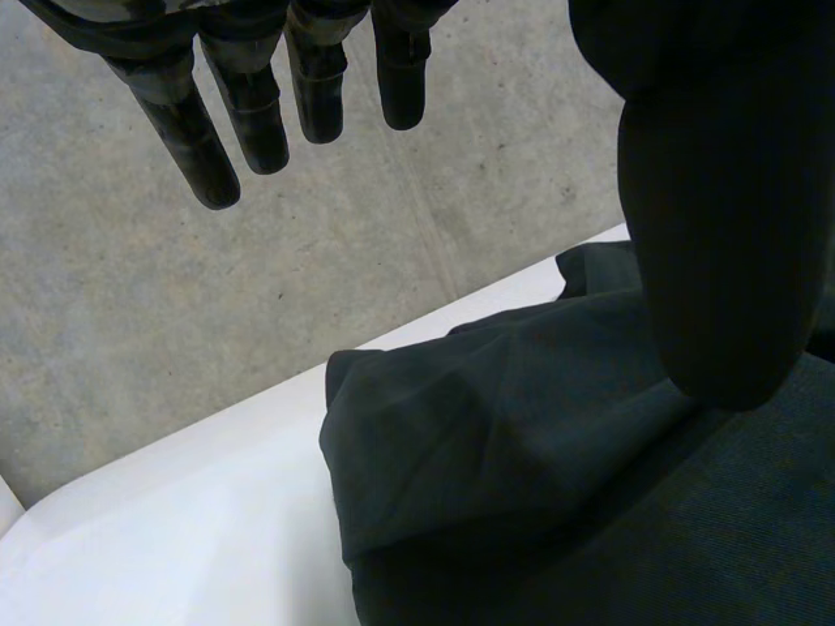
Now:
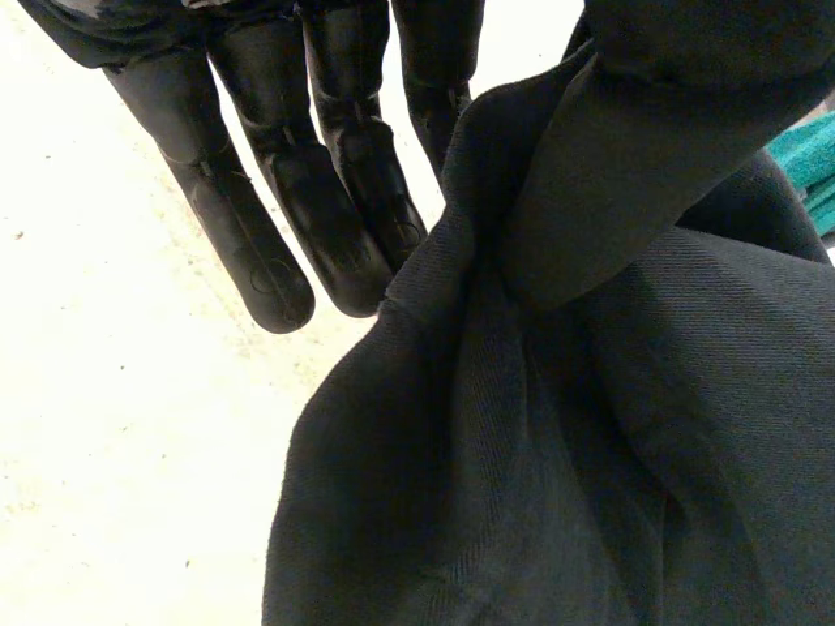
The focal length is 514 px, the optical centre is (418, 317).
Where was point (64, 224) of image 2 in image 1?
out of view
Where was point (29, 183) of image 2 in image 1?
out of view
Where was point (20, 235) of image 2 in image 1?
out of view
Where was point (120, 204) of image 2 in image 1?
out of view
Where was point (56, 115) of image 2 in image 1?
out of view
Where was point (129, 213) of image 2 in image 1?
out of view
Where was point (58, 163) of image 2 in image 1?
out of view
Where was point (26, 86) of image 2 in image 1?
out of view
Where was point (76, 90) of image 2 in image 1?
out of view
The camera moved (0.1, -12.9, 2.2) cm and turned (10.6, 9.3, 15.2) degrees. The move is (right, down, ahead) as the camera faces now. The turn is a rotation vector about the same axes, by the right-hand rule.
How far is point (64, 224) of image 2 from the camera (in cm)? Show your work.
In image 1: out of view, so can't triangulate
Depth by eye ≈ 54.8 cm
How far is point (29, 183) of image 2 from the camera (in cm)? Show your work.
In image 1: out of view, so can't triangulate
Depth by eye ≈ 53.9 cm
